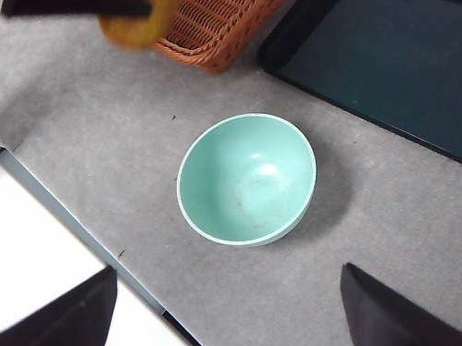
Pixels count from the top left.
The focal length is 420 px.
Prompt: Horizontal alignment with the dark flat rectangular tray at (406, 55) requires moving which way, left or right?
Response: right

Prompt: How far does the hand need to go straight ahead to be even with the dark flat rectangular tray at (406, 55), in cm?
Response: 31

